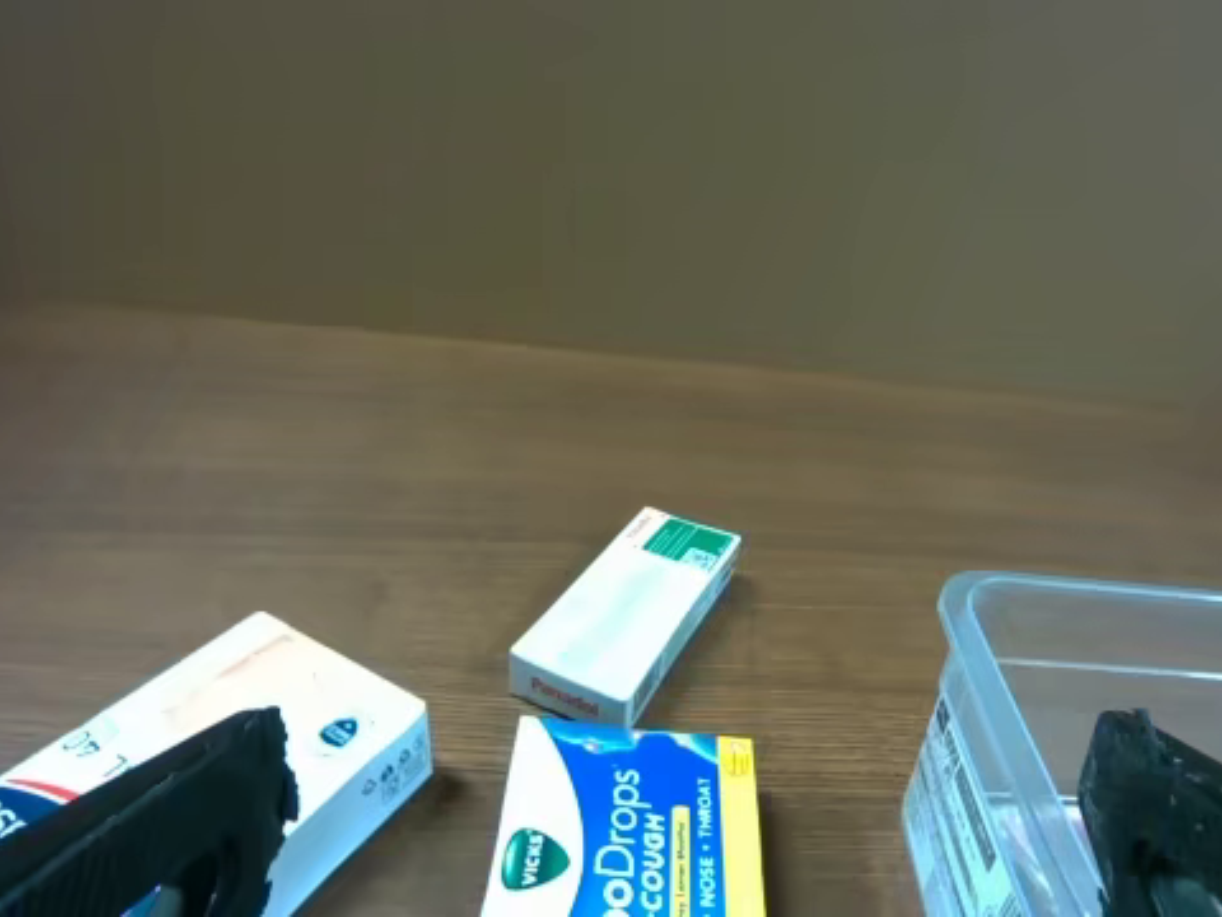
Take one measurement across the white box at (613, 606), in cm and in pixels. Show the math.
Real size ≈ 5.1 cm
Opposite edges: (576, 581), (679, 651)
Size in pixels = √((679 − 576)² + (651 − 581)²) = 125 px
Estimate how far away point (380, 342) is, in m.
0.577
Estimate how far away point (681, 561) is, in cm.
36.1
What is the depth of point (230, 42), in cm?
49.5
